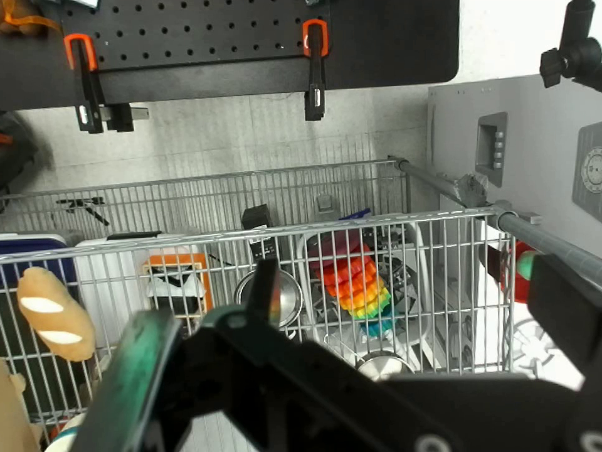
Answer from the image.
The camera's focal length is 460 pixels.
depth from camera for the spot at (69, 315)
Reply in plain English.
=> Roughly 62.1 cm from the viewpoint.
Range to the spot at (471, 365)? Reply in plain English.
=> That's 100.2 cm.
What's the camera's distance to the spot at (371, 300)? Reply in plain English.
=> Approximately 102.0 cm.
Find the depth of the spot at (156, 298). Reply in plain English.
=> Looks like 105.8 cm.
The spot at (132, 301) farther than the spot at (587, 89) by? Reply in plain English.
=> My estimate is 52.6 cm.
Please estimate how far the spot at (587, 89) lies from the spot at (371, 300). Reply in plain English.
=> approx 59.9 cm
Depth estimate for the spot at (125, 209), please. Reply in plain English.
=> Approximately 133.3 cm.
